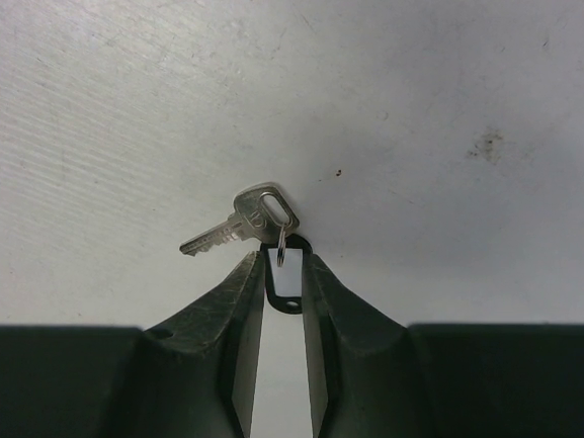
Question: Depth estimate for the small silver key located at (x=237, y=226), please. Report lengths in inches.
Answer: That's 6.3 inches.

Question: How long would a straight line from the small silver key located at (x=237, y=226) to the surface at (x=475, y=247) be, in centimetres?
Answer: 9.8 centimetres

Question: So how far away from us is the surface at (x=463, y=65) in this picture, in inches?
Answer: 4.7 inches from the camera.

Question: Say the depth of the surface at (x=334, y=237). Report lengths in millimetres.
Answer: That's 162 millimetres.

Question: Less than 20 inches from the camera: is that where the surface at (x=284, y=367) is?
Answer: yes

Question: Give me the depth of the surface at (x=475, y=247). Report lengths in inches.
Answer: 6.4 inches, roughly.

